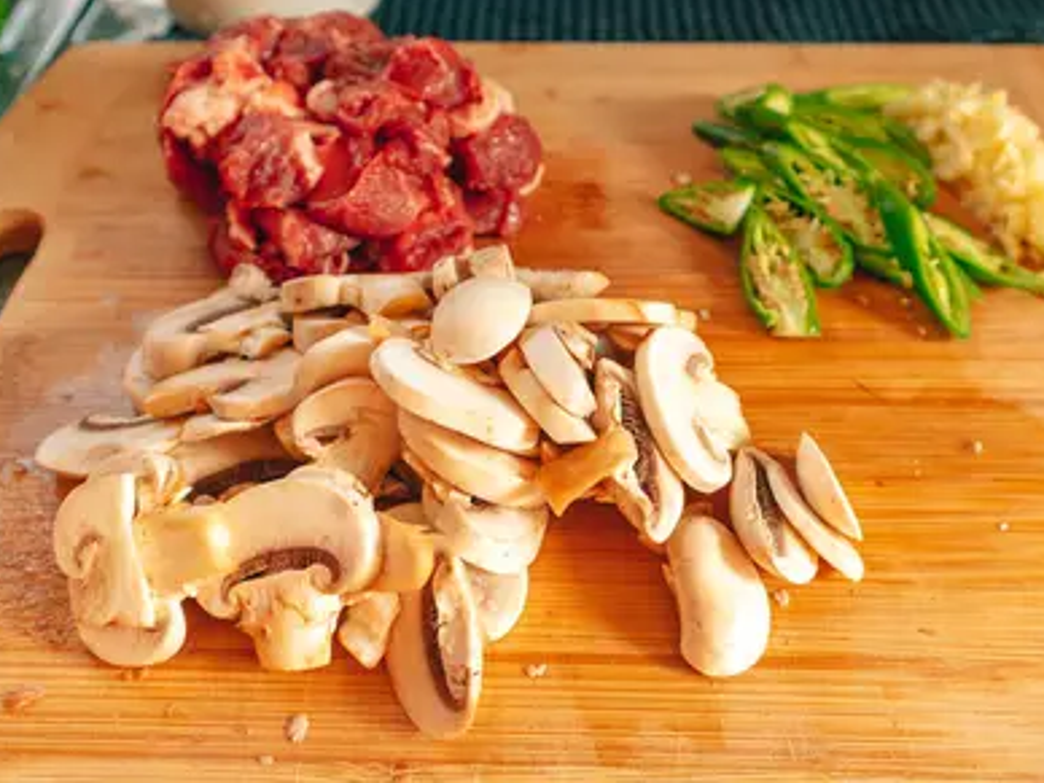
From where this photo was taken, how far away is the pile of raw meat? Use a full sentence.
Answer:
In camera coordinates, the pile of raw meat has a depth of 53.6 cm.
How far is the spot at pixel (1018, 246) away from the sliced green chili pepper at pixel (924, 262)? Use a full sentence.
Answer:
The distance of the spot at pixel (1018, 246) from the sliced green chili pepper at pixel (924, 262) is about 3.6 cm.
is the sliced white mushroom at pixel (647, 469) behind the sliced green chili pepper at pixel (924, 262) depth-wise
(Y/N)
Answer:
N.
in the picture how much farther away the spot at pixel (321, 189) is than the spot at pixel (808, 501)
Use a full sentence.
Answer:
Taking the spot at pixel (808, 501) as the reference, the spot at pixel (321, 189) is farther away by 8.9 cm.
